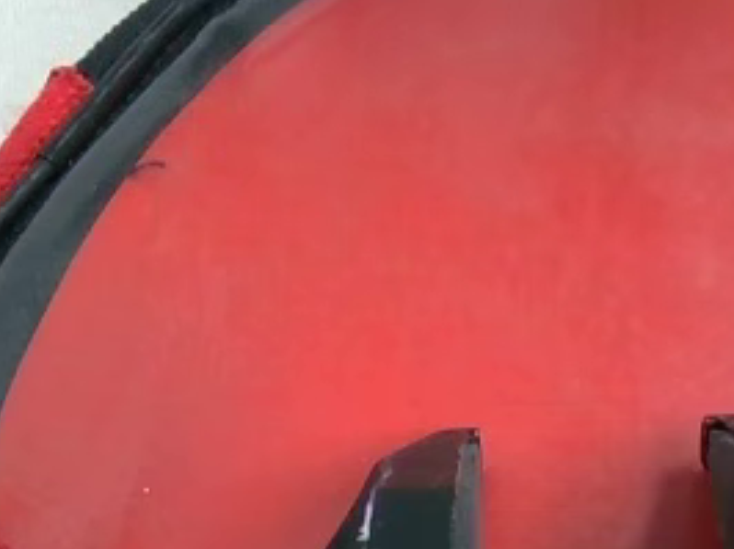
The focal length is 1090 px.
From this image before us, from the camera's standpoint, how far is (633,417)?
0.10 meters

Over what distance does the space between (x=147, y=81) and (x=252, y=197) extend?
1.9 cm

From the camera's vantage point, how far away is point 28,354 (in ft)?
0.35

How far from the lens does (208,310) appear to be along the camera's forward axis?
0.11 meters

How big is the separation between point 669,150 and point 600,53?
0.051ft

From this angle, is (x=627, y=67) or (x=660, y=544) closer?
(x=660, y=544)

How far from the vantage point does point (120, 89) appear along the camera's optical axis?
0.12 meters

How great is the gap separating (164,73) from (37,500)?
51mm

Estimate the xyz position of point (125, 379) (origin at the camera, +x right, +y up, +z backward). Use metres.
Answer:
(-0.023, -0.010, -0.107)

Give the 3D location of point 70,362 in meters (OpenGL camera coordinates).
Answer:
(-0.028, -0.009, -0.108)

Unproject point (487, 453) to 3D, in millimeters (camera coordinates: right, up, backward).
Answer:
(12, -17, -104)

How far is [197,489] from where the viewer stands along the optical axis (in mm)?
101

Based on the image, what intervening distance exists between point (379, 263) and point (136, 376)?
0.03m

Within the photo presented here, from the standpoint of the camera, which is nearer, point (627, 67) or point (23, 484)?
point (23, 484)

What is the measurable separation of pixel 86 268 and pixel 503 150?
1.83 inches

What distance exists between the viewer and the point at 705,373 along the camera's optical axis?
0.354ft

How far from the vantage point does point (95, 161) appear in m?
0.12

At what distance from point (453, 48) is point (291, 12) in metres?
0.02

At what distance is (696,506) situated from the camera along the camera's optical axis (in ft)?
0.33

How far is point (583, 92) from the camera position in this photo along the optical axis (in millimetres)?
128
